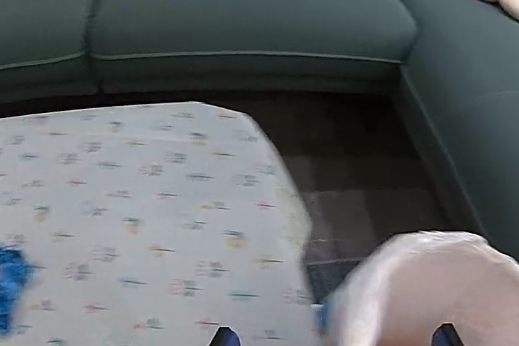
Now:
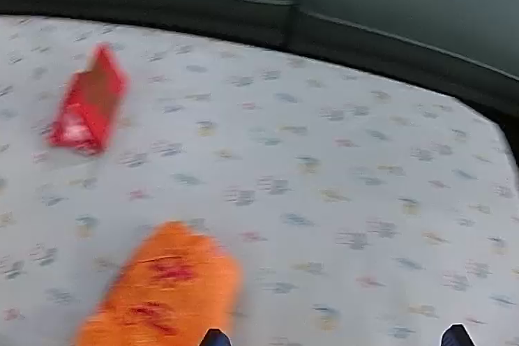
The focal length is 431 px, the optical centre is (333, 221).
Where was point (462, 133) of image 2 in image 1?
[201, 135]
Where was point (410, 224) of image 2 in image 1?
[135, 242]
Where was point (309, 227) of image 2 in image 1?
[42, 270]
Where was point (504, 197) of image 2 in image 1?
[249, 185]
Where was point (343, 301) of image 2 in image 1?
[72, 330]
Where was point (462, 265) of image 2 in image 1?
[193, 269]
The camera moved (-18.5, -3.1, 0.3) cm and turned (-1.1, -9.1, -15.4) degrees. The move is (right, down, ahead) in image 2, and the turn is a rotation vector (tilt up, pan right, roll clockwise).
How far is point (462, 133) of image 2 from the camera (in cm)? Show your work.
In image 1: (201, 135)
Lens distortion: too large to triangulate
Depth ≈ 46.5 cm
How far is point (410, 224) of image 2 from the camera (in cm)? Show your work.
In image 1: (135, 242)
Lens distortion: too large to triangulate
Depth ≈ 37.7 cm
